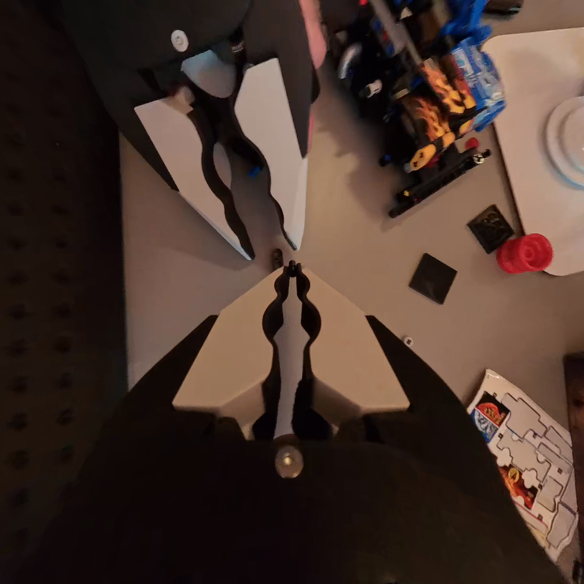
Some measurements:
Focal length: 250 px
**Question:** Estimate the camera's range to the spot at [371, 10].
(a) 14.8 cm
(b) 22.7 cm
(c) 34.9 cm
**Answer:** (a)

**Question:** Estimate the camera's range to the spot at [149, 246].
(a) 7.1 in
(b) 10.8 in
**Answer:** (a)

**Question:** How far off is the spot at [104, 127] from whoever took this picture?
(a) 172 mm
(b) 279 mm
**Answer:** (a)

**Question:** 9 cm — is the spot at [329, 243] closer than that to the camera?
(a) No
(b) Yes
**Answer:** (a)

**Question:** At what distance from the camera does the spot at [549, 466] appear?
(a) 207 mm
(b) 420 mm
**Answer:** (a)

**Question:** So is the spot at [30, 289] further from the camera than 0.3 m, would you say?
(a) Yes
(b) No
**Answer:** (b)

